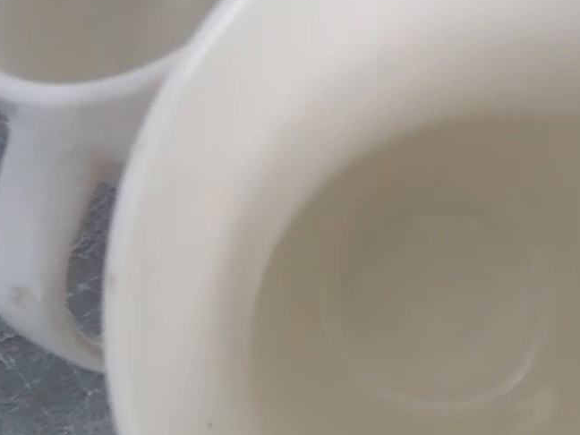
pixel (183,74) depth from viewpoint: 6 centimeters
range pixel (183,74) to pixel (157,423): 4 centimeters
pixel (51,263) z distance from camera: 10 centimeters
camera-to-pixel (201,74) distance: 6 centimeters
